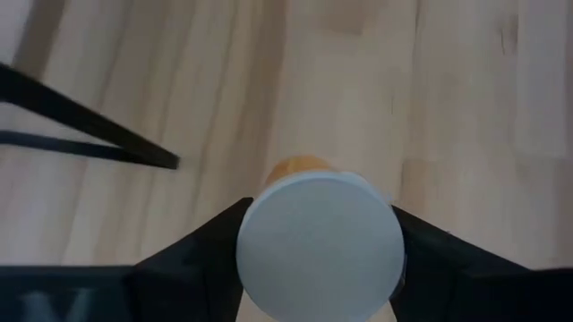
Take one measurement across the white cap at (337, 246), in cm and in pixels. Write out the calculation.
Physical span ≈ 4.4 cm
Edges: (237, 246), (403, 246)
Apparent span = 403 - 237 = 166 px
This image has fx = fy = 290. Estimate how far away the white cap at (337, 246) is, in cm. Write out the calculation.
Distance = focal length * physical span / apparent span = 290 * 4.4 / 166 = 7.7 cm
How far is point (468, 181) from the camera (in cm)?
23.3
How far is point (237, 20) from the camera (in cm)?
25.5
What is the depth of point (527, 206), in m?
0.231
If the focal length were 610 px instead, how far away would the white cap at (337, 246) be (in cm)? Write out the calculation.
Distance = focal length * physical span / apparent span = 610 * 4.4 / 166 = 16.2 cm
